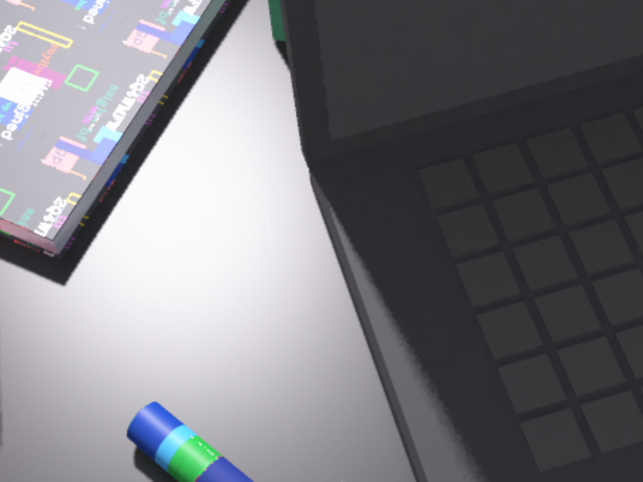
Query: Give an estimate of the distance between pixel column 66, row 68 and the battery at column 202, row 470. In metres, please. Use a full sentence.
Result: The distance from pixel column 66, row 68 to the battery at column 202, row 470 is 0.161 metres.
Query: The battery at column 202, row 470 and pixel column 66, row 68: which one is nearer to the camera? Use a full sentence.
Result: Comparing how far the battery at column 202, row 470 and pixel column 66, row 68 are from the camera, the nearer is the battery at column 202, row 470.
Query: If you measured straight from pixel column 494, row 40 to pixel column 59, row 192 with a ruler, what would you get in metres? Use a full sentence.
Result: A string stretched from pixel column 494, row 40 to pixel column 59, row 192 would measure 0.152 metres.
